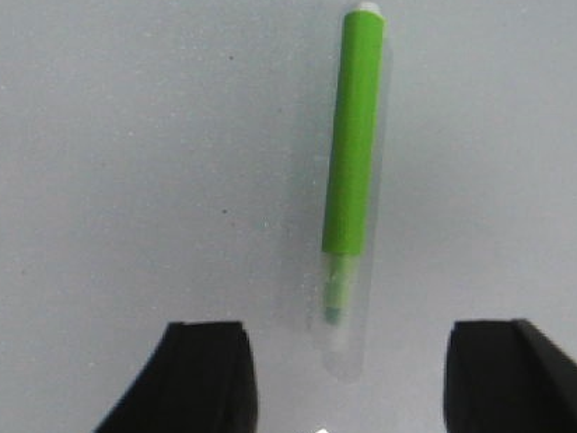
Distance of the spot at 27,255 from the lens?
Answer: It's 0.278 meters away.
Find the distance between the spot at 542,322 and the camera.
Answer: Roughly 0.255 meters.
What's the depth of the spot at 146,306 in this frame?
Answer: Around 0.272 meters.
The spot at 483,3 — depth?
Answer: Around 0.270 meters.
What's the range from the camera to the spot at 334,97?
Answer: I'd estimate 0.273 meters.
From this vantage point, how far off is the spot at 300,32?
Answer: 0.277 meters, roughly.
Range to the spot at 376,132?
Answer: About 0.268 meters from the camera.
How far are the spot at 542,322 and the spot at 146,306 from each other?
Answer: They're about 0.151 meters apart.
